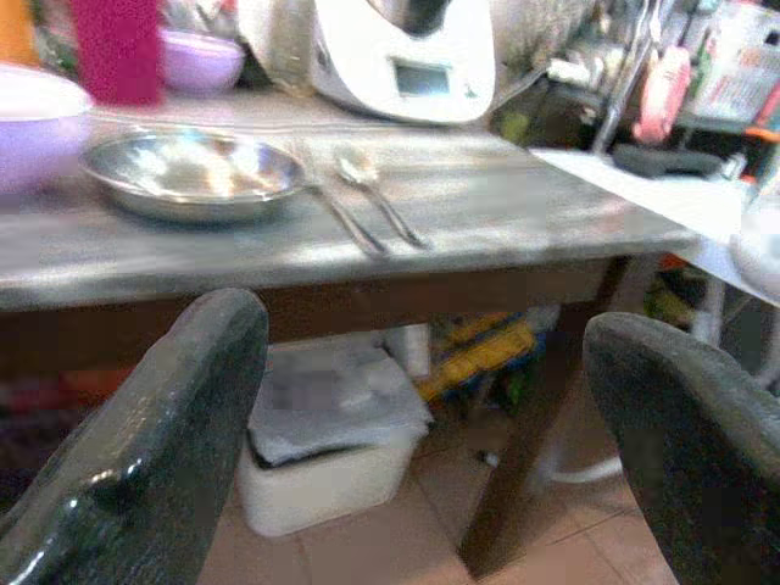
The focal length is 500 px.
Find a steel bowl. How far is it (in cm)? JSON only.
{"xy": [190, 172], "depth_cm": 41.7}
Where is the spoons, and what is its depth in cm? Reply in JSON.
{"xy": [355, 168], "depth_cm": 51.5}
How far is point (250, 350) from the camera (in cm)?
8.9
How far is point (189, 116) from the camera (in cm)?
61.1
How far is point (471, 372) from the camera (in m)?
1.023
